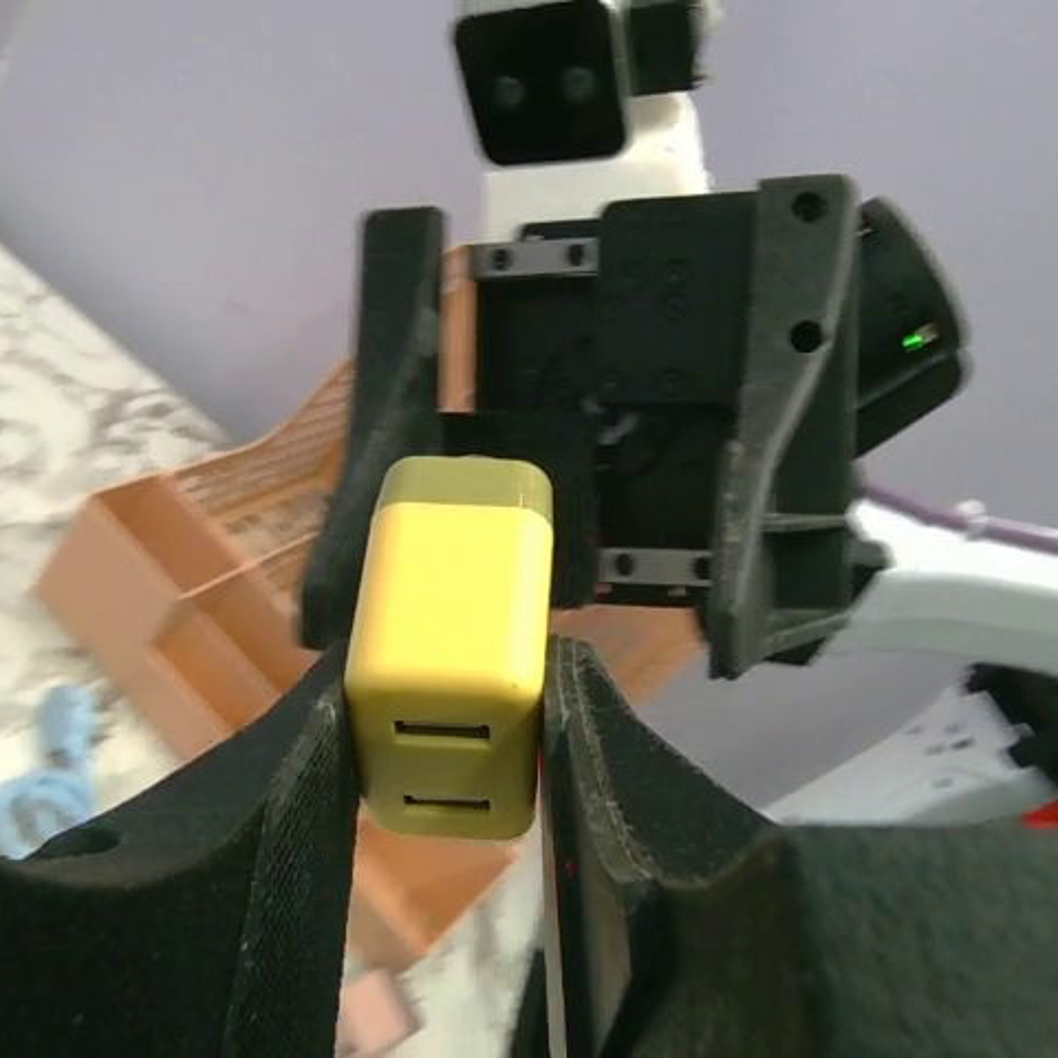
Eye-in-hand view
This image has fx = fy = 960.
the yellow plug adapter span: 5.5 centimetres
the yellow plug adapter real width: 2.5 centimetres
lens-to-yellow plug adapter distance: 12.0 centimetres
